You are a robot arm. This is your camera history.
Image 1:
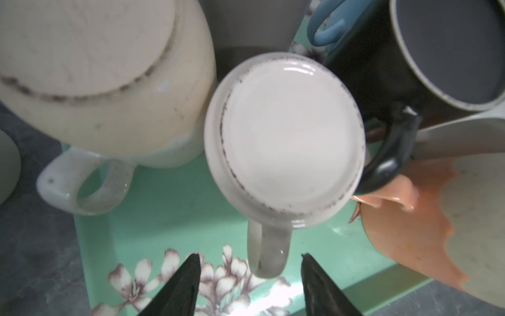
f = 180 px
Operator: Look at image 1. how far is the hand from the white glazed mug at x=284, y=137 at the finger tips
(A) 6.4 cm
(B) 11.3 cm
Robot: (A)
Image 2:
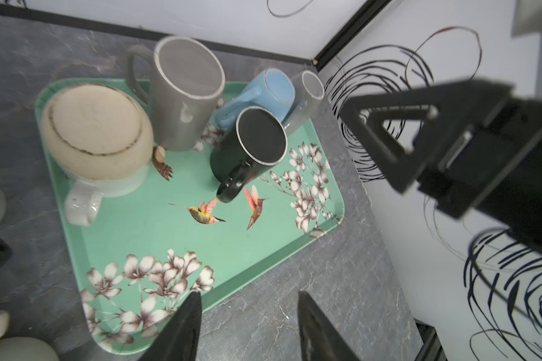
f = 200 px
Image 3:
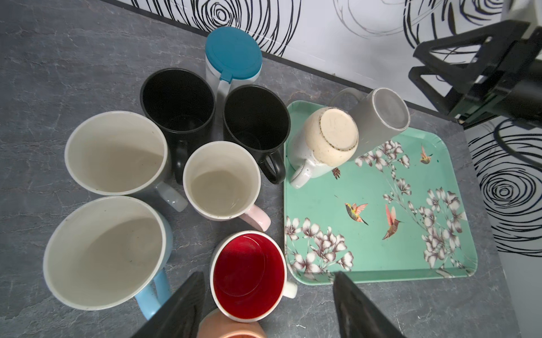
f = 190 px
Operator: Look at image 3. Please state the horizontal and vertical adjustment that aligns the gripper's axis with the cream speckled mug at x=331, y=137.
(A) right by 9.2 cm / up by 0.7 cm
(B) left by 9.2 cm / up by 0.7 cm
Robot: (A)
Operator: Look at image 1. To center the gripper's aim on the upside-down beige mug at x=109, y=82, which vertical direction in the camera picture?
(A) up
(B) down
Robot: (A)
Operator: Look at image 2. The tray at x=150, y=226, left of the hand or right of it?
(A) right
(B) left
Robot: (B)
